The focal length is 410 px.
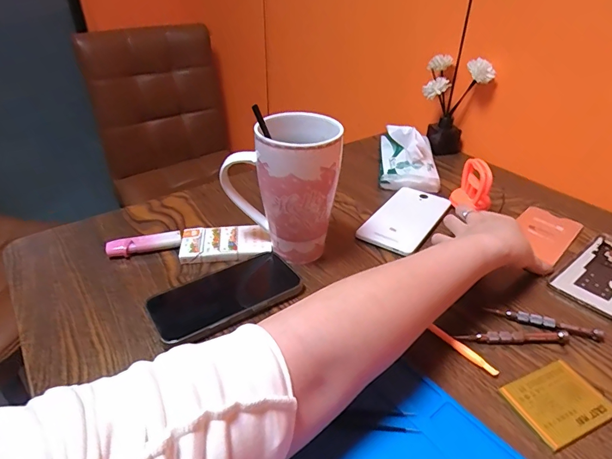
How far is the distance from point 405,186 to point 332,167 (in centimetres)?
24.6

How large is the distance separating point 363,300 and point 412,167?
398 millimetres

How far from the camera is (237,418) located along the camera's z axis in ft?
0.661

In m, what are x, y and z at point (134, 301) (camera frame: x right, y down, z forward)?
(-0.177, 0.074, 0.423)

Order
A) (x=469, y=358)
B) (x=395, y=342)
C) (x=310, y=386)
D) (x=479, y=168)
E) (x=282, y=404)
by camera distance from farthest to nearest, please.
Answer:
(x=479, y=168)
(x=469, y=358)
(x=395, y=342)
(x=310, y=386)
(x=282, y=404)

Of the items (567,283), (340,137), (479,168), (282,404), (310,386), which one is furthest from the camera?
(479,168)

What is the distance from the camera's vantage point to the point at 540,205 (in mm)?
609

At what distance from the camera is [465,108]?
2.336 feet

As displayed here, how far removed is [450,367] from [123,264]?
0.369m

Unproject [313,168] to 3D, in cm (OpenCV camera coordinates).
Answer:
(0.8, -5.9, 39.4)

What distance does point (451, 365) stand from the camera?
1.178ft

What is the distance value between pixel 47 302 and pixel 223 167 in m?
0.224

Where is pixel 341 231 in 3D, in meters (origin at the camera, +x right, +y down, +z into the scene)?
(0.046, 0.002, 0.534)

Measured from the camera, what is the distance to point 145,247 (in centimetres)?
48.7

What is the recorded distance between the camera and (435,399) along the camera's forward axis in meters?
0.330

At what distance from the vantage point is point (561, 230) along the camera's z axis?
53.8cm

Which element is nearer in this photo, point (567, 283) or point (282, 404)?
point (282, 404)

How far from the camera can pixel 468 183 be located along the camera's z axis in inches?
22.76

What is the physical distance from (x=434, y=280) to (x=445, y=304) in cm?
3.4

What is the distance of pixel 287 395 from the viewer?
22.2 centimetres

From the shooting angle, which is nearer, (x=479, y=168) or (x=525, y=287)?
(x=525, y=287)

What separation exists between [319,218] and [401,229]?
0.134 metres

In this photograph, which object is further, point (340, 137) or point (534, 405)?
point (340, 137)
